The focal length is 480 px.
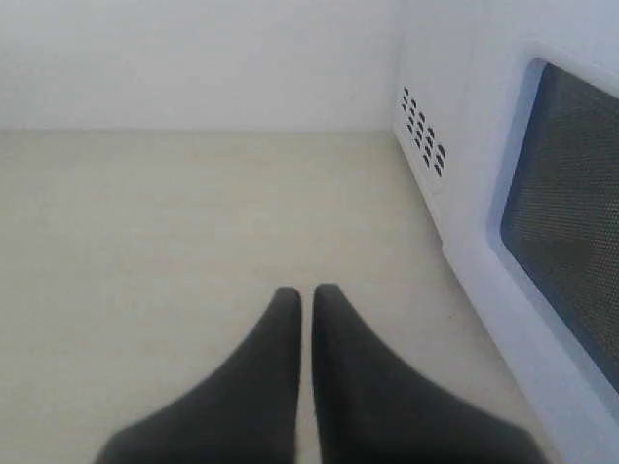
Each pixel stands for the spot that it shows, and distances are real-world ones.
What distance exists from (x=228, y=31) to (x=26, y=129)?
0.308 metres

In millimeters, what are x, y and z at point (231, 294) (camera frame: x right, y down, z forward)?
(-62, 50, 382)

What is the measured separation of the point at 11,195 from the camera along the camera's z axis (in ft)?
1.643

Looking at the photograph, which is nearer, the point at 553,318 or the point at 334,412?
the point at 334,412

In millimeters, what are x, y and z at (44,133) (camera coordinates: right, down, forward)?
(-351, -131, 634)

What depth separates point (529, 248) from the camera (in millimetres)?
295

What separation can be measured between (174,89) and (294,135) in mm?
167

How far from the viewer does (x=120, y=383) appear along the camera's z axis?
0.312 metres

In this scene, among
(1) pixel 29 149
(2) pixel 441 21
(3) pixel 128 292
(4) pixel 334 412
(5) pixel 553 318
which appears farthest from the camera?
(1) pixel 29 149

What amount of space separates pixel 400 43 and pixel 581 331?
44.1cm

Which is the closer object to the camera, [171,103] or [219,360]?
[219,360]

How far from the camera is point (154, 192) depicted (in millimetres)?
513

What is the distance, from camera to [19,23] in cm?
56.8

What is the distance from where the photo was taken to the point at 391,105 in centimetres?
63.3

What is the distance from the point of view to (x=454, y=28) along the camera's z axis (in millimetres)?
400

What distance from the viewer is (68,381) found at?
31.3cm

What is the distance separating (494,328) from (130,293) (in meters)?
0.271

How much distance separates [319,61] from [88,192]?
1.032 ft

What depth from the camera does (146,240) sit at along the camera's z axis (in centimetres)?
44.1

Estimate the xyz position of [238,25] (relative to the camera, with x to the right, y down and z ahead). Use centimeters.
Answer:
(-8.6, -25.0, 57.4)

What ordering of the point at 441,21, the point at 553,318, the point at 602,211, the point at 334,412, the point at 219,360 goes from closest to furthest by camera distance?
1. the point at 334,412
2. the point at 602,211
3. the point at 553,318
4. the point at 219,360
5. the point at 441,21

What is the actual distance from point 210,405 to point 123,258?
0.382m

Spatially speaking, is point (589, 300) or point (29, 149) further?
point (29, 149)
